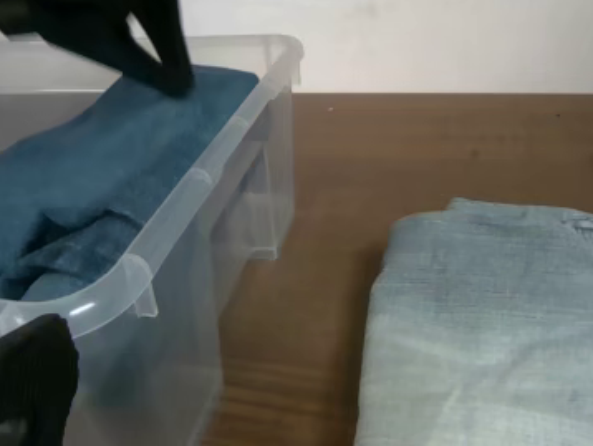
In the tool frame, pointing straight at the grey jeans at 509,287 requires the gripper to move down.
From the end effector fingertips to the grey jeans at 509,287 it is 8.0 in.
